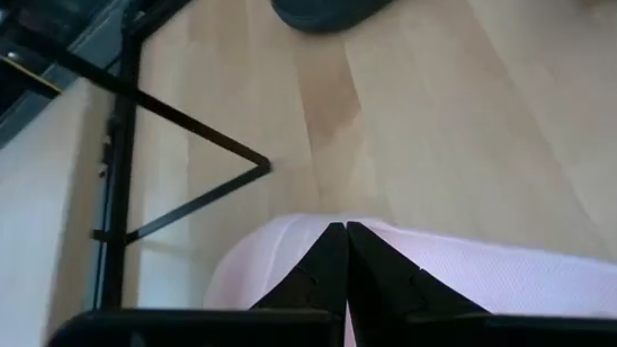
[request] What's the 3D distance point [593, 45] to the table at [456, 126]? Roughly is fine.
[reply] 3 in
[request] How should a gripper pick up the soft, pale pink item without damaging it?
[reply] Pinch it gently
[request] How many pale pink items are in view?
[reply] One
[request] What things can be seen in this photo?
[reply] A pale pink item, a light wooden surface, a black metal frame, part of a dark rounded object and the black gripper are in view.
